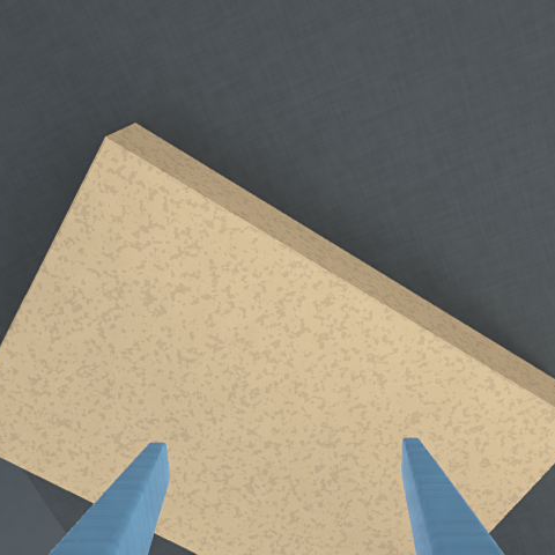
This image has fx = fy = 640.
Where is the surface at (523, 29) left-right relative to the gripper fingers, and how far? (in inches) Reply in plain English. The off-center distance of the surface at (523, 29) from the gripper centerline is 3 in right.
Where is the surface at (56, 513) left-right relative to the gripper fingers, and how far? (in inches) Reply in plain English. The off-center distance of the surface at (56, 513) from the gripper centerline is 4 in left.
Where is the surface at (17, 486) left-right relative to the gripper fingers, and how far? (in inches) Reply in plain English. The off-center distance of the surface at (17, 486) from the gripper centerline is 5 in left.
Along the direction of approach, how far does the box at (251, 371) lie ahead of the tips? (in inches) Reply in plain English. The along-axis distance from the fingertips to the box at (251, 371) works out to 2 in.
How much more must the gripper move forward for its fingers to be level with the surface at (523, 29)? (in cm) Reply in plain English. For the fingertips to be even with the surface at (523, 29), the arm must advance 9 cm.
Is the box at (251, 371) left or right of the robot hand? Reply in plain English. To center on the box at (251, 371), the arm must translate left.
